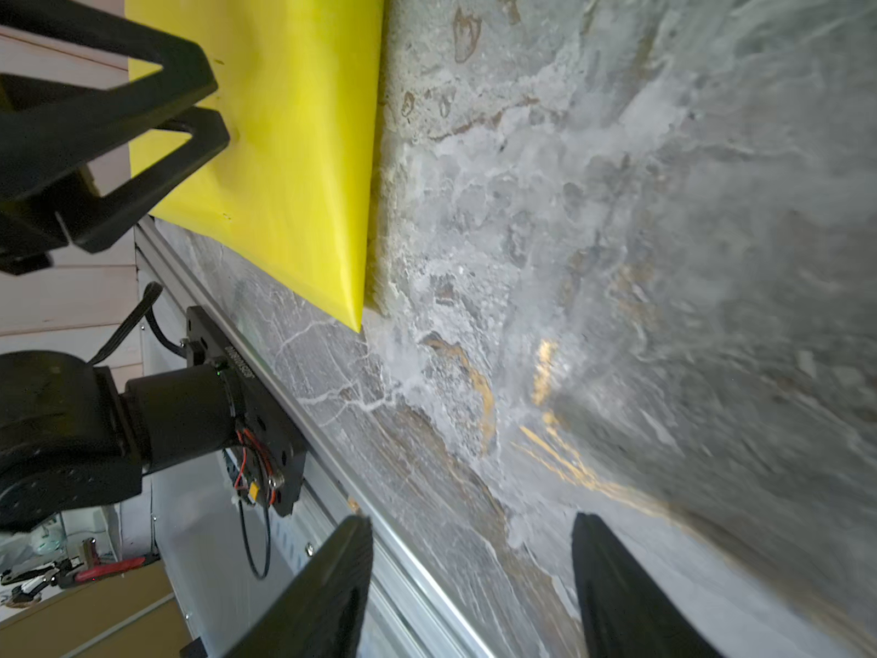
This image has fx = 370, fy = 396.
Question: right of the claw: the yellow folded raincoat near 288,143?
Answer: No.

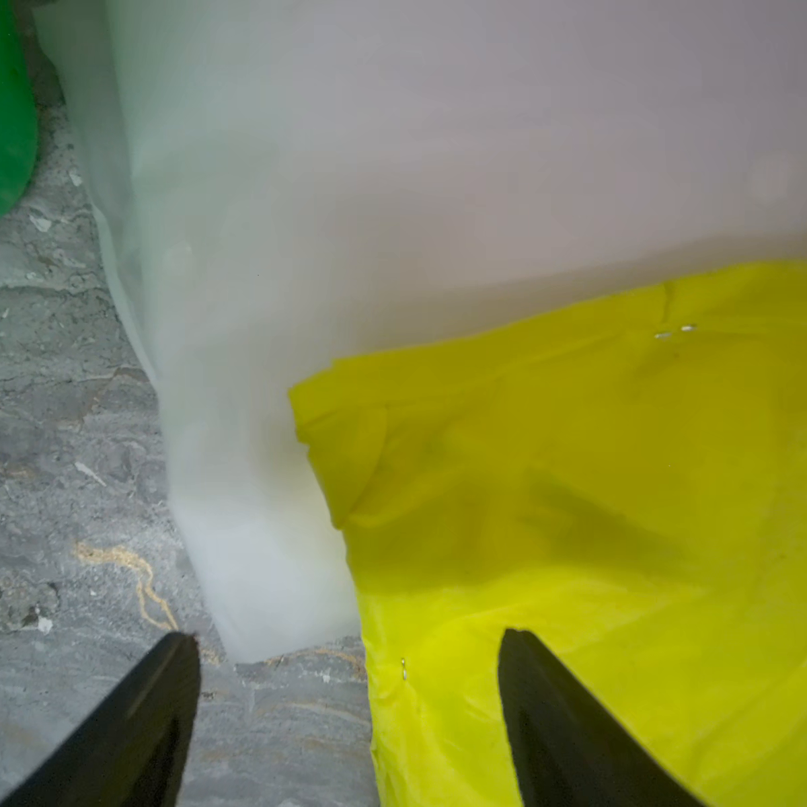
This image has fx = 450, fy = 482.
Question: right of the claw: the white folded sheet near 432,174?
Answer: Yes.

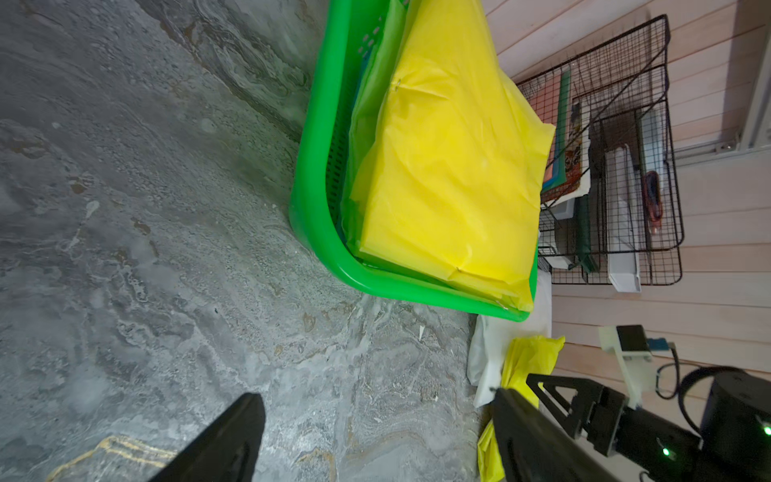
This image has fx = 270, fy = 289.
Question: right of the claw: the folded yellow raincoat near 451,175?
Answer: Yes.

